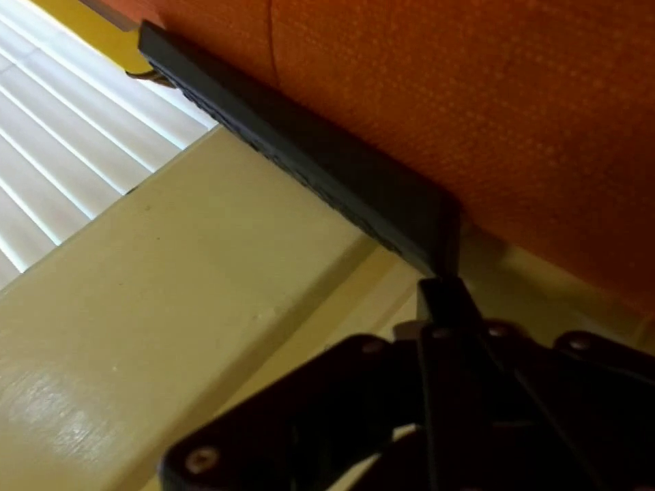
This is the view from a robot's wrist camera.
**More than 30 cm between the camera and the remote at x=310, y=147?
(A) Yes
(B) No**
B

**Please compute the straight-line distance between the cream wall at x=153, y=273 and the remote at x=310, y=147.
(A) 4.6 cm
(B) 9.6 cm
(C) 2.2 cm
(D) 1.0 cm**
B

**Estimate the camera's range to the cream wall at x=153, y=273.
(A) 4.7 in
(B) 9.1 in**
B

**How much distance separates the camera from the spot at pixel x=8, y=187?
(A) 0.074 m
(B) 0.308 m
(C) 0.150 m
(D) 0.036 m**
B

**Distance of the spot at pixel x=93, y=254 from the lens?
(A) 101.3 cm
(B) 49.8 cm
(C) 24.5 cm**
C

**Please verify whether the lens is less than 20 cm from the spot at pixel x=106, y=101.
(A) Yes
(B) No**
B

